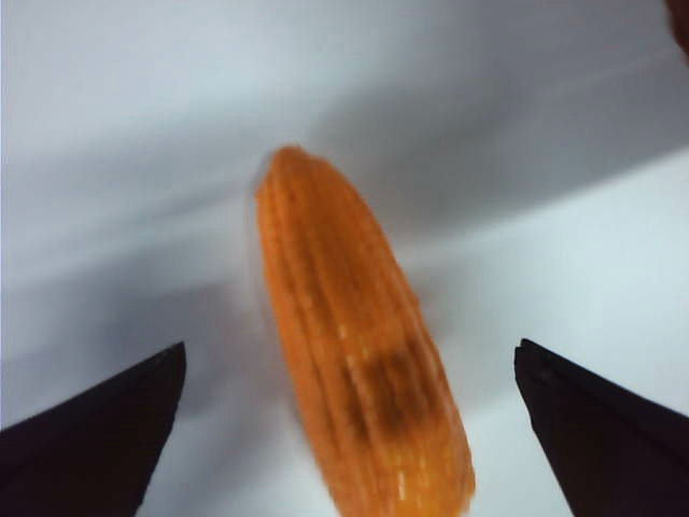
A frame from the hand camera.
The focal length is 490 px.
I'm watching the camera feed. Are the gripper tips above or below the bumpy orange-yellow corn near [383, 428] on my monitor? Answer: above
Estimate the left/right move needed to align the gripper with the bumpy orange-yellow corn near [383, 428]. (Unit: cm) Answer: 0.9 centimeters right
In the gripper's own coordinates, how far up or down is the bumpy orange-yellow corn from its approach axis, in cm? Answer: 2.2 centimeters down
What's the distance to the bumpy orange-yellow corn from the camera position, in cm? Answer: ~13.9 centimeters
